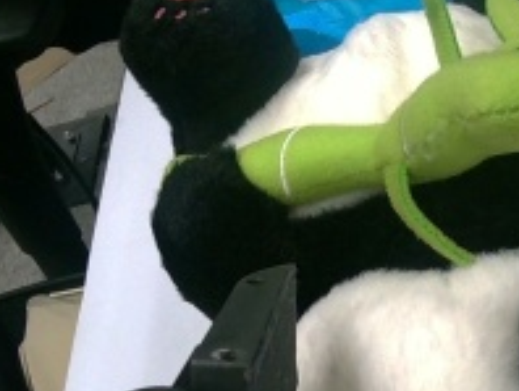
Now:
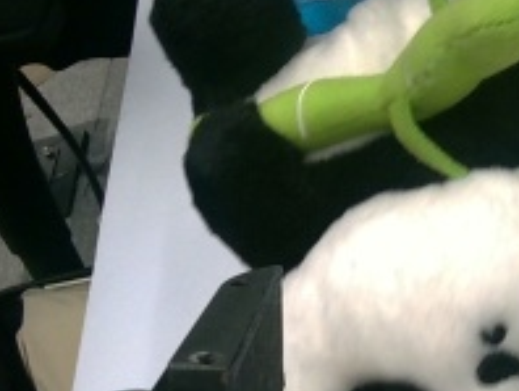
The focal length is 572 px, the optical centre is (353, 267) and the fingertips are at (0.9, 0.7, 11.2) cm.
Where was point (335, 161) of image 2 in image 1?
[325, 218]
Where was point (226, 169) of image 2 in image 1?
[197, 233]
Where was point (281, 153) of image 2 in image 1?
[261, 212]
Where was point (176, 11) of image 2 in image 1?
[146, 39]
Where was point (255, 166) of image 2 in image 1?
[230, 230]
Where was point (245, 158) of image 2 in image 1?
[218, 221]
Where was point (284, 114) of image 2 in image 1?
[265, 166]
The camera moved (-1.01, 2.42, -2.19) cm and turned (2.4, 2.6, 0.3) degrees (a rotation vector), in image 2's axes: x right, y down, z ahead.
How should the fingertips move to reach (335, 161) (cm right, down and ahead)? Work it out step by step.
Same point in image 1: (325, 218)
Lens distortion: small
With the camera's turn undone = (325, 218) rotated by (-2.4, -2.6, -0.3) degrees = (299, 242)
Disparity in y = 242 - 161 = 81 px
Pixels from centre = 242 - 267 = -25 px
Depth = (focal length * move down - pixels from centre * move ahead) / disparity = (572 * 2.42 - (-25) * (-2.19)) / 81 = (1384.24 - 54.75) / 81 = 1329.49 / 81 = 16.4 cm
Right of the camera = (x - centre x) * depth / focal length = (335 - 353) * 16.4 / 572 = -0.5 cm
Down from the camera = (y - centre y) * depth / focal length = (161 - 267) * 16.4 / 572 = -3.0 cm
Offset = (right, down, depth) - fingertips = (-0.5, -3.0, 16.4) - (0.9, 0.7, 11.2) = (-1.4, -3.7, 5.2) cm
Between the fingers? no
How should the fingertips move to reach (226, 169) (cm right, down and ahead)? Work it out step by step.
Same point in image 1: (197, 233)
Lens distortion: small
With the camera's turn undone = (197, 233) rotated by (-2.4, -2.6, -0.3) degrees = (169, 258)
Disparity in y = 258 - 169 = 89 px
Pixels from centre = 258 - 267 = -9 px
Depth = (focal length * move down - pixels from centre * move ahead) / disparity = (572 * 2.42 - (-9) * (-2.19)) / 89 = (1384.24 - 19.71) / 89 = 1364.53 / 89 = 15.3 cm
Right of the camera = (x - centre x) * depth / focal length = (226 - 353) * 15.3 / 572 = -3.4 cm
Down from the camera = (y - centre y) * depth / focal length = (169 - 267) * 15.3 / 572 = -2.6 cm
Offset = (right, down, depth) - fingertips = (-3.4, -2.6, 15.3) - (0.9, 0.7, 11.2) = (-4.3, -3.3, 4.1) cm
Between the fingers? no
